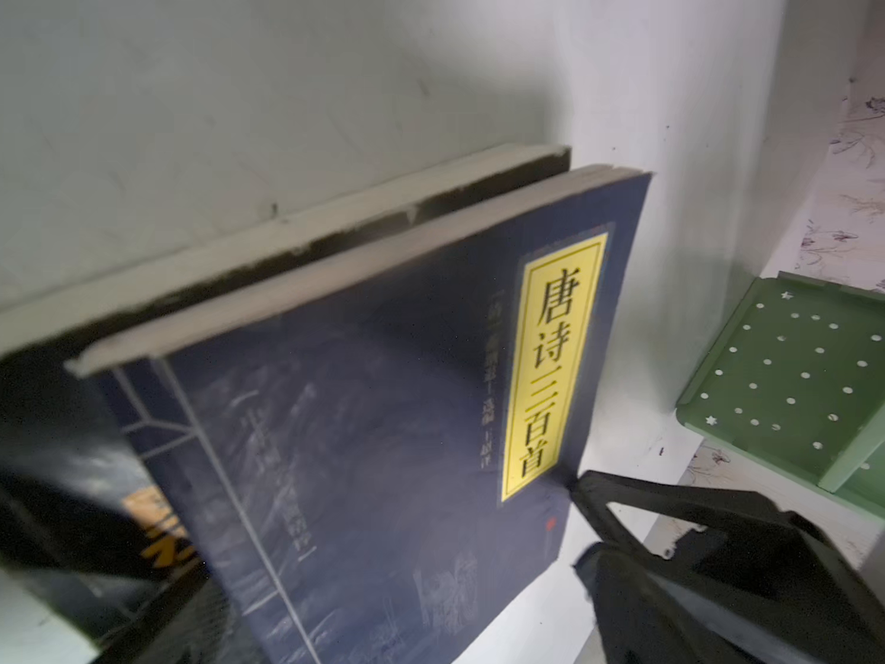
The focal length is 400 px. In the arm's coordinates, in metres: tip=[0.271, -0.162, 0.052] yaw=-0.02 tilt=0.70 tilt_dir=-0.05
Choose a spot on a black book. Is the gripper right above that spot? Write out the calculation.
Black book: at (5, 461)
Going straight down, the gripper lands at: (373, 528)
Error right in the picture ≈ -0.059 m
Error up in the picture ≈ 0.044 m
Picture right, in the arm's axes = (cos(yaw), sin(yaw)) = (cos(-0.02), sin(-0.02)) = (1.000, -0.020)
Picture up, in the arm's axes = (-sin(yaw), cos(yaw)) = (0.020, 1.000)
Move = error right * picture right + error up * picture up = -0.059 * (1.000, -0.020) + 0.044 * (0.020, 1.000) = (-0.058, 0.045) m
Target = tip + move = (0.271, -0.162) + (-0.058, 0.045) = (0.213, -0.117) m
Distance to move = sqrt((-0.058)^2 + 0.045^2) = 0.073 m
Lined up (within 0.02 m)? 0.073 >= 0.02, so no
